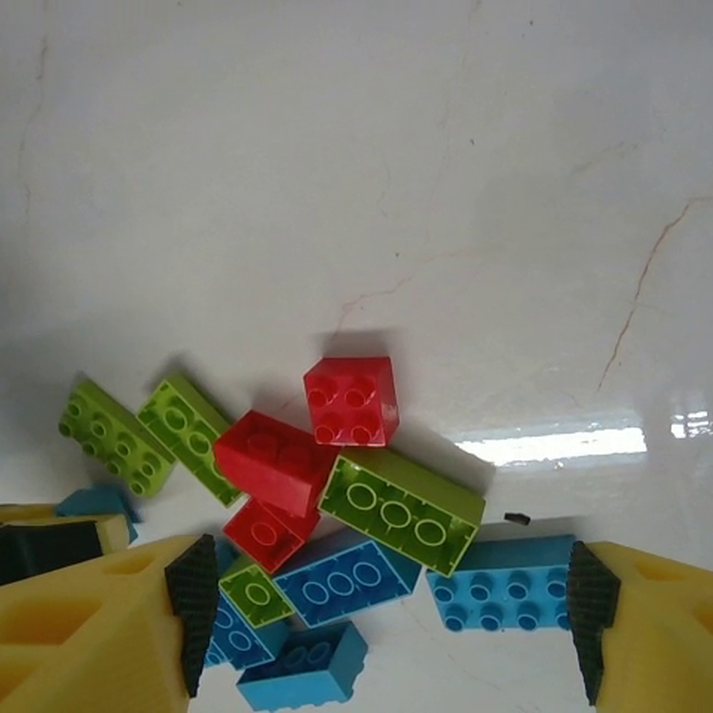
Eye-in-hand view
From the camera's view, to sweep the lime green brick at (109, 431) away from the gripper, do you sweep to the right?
no
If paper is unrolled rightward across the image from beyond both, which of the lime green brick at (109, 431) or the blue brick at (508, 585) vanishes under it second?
the blue brick
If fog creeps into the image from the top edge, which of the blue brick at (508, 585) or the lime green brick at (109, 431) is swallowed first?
the lime green brick
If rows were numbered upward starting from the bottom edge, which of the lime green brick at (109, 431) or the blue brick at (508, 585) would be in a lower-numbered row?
the blue brick
